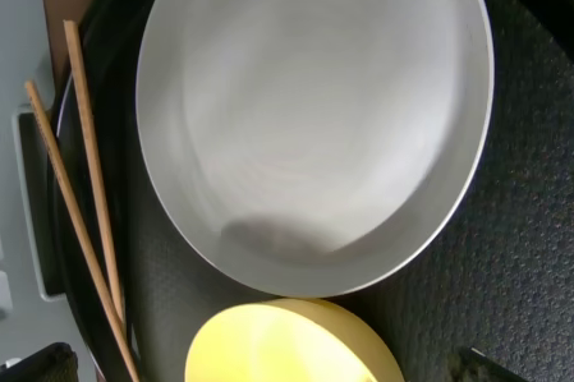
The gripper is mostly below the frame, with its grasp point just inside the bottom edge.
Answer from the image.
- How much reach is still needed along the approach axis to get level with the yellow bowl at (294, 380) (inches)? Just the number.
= 4.2
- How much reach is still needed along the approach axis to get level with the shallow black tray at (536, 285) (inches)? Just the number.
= 2.7
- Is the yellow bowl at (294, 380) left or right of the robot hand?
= right
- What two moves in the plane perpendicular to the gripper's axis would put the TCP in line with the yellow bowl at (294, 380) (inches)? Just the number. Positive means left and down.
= -0.8, 4.5
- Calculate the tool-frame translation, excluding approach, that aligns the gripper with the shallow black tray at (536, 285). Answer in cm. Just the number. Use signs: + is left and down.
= -11.2, 2.4
